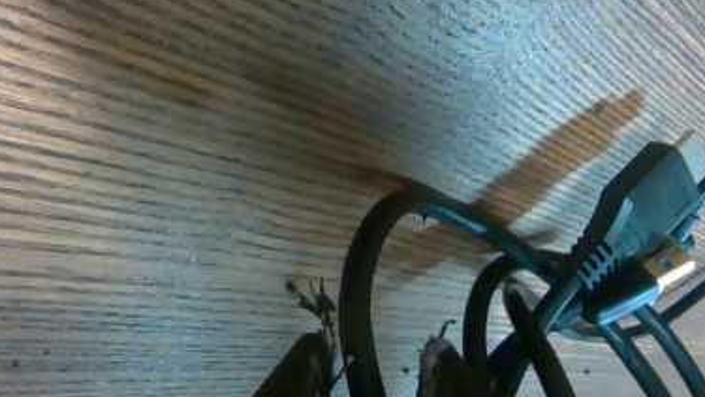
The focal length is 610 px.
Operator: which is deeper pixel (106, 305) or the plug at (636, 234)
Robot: plug at (636, 234)
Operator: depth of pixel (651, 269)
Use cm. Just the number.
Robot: 15.2
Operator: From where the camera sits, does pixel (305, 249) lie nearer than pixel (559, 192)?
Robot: yes
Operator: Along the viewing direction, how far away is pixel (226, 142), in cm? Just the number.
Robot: 10.6
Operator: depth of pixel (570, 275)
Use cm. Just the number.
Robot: 15.4
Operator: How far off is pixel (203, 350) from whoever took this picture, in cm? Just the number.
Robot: 13.7
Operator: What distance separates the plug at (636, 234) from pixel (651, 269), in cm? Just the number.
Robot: 1.0
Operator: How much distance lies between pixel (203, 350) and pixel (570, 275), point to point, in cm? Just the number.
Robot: 9.0
